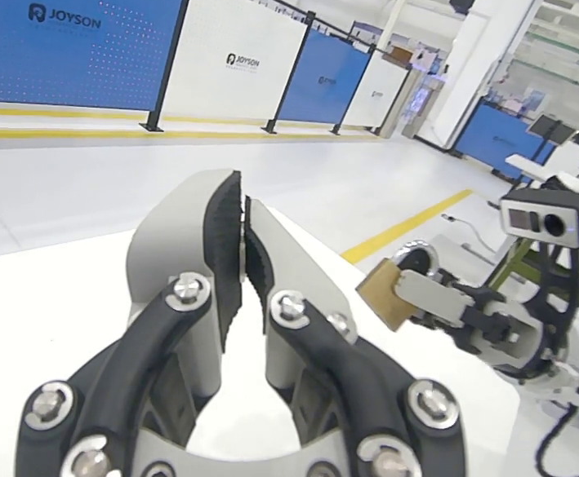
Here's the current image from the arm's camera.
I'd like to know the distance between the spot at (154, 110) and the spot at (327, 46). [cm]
186.0 centimeters
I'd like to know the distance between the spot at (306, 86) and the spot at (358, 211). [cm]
156.0 centimeters
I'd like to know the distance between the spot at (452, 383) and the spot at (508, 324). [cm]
39.7 centimeters
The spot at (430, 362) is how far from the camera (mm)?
658 millimeters
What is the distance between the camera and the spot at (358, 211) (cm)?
285.3 centimeters
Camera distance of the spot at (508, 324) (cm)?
28.4 centimeters
